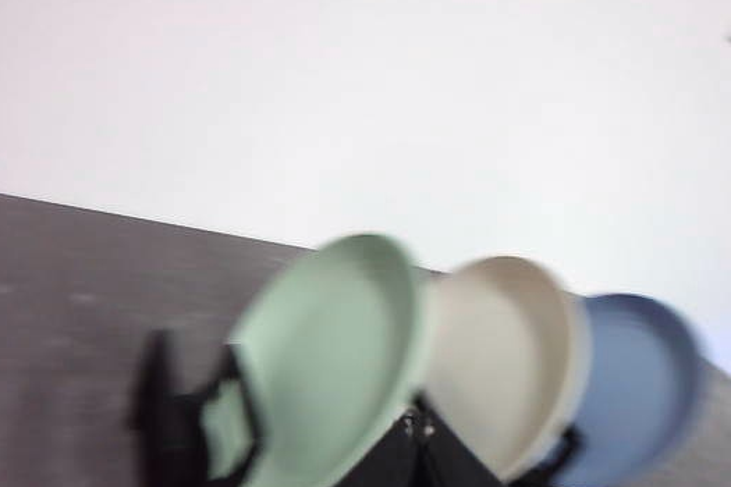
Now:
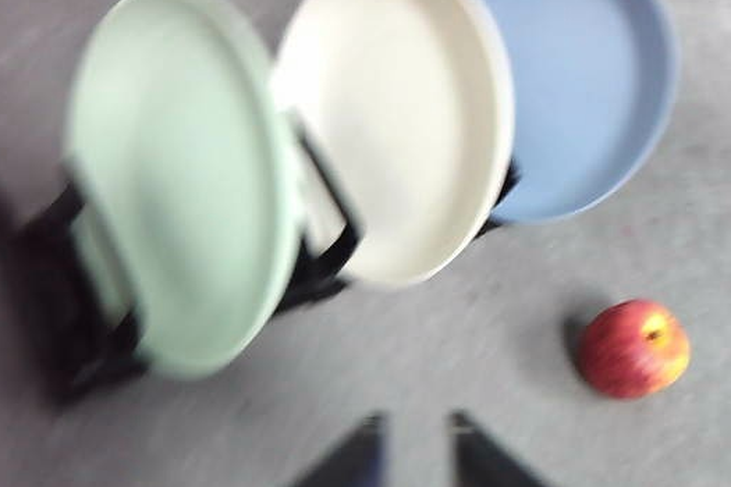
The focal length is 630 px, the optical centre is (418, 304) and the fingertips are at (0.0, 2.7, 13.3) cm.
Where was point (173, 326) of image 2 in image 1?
[271, 484]
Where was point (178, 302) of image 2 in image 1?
[282, 465]
